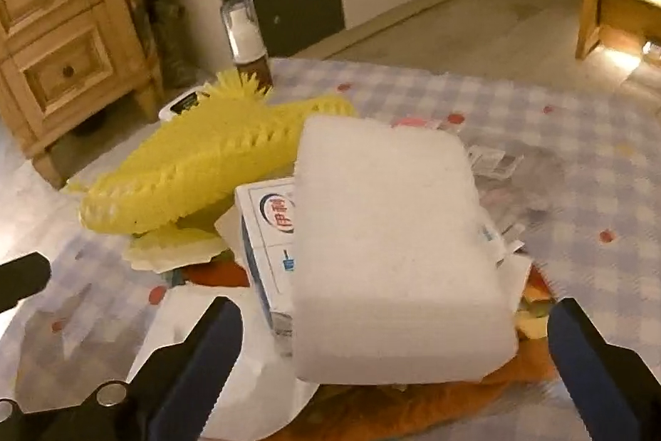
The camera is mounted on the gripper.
If you start at the white foam block @ x=397, y=294 and move toward the fuzzy orange knitted cloth @ x=342, y=416 in the picture, do you go down or up? -> down
Is the 3.5 cm opening of the gripper wide enough for the white foam block @ x=397, y=294? Write 1 for yes and 0 for no. -> 0
